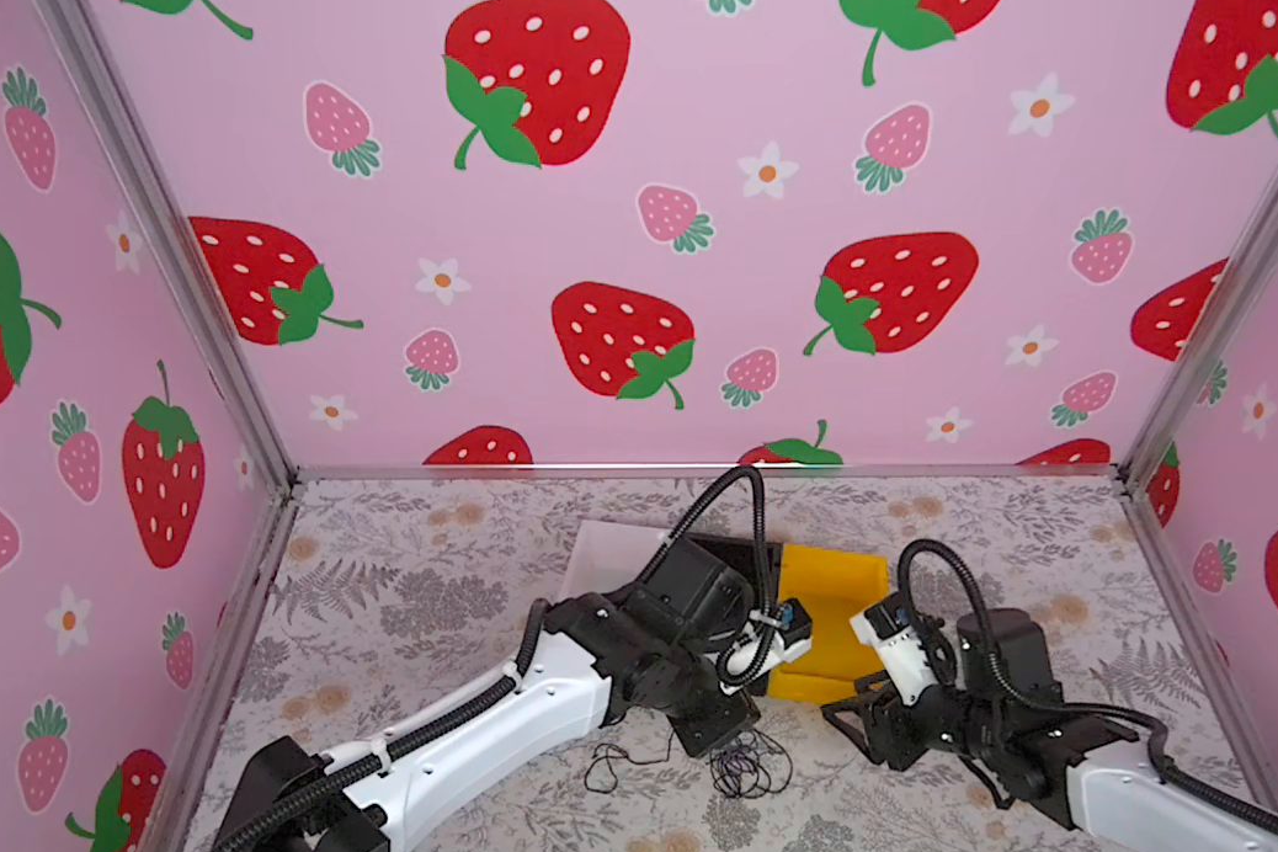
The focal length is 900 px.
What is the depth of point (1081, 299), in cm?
107.6
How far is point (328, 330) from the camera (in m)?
1.091
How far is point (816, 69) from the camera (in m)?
0.876
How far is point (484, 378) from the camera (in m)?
1.156
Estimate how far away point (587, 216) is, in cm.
98.9
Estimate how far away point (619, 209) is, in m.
0.996
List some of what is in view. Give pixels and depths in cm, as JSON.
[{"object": "thin cable in white bin", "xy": [600, 776], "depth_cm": 95.3}, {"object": "white plastic bin", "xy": [610, 550], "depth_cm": 108.4}]
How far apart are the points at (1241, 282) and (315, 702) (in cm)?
115.0
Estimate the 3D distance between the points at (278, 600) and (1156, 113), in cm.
111.3
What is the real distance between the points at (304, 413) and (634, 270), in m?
0.490
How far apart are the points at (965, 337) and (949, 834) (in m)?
0.591
